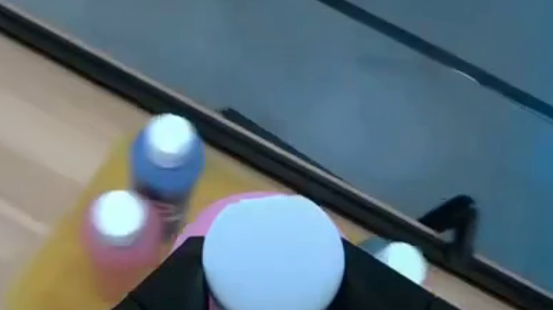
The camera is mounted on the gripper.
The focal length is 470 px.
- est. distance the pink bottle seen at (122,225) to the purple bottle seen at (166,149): 54 millimeters.
